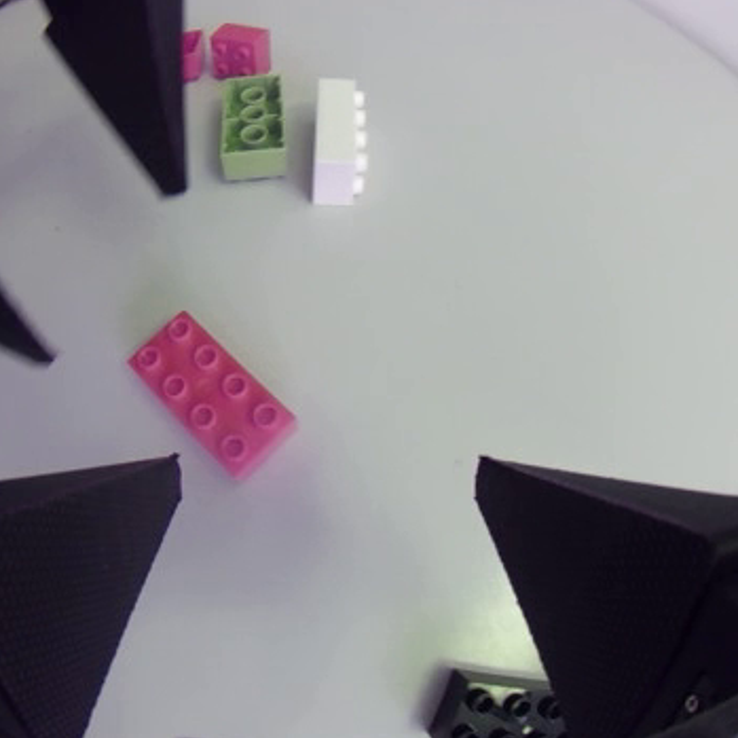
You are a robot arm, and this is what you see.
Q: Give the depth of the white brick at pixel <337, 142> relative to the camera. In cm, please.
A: About 20.3cm from the camera.
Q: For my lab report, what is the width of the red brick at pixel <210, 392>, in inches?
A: About 1.2in, judging by the image.
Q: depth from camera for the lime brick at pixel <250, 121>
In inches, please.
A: 8.6in from the camera.
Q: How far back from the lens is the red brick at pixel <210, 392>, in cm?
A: 16.9cm, roughly.
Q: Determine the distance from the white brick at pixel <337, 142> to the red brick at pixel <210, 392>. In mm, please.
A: About 122mm, straight-line.
